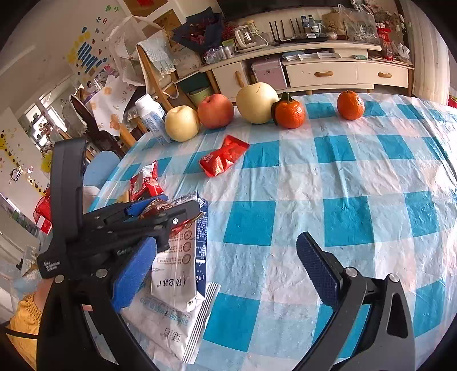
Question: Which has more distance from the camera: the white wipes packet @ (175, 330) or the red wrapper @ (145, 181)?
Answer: That would be the red wrapper.

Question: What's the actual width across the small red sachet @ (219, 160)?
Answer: 3.1 cm wide.

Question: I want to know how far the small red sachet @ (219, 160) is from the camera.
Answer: Its depth is about 26.5 cm.

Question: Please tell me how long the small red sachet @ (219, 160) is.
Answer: 7.6 cm end to end.

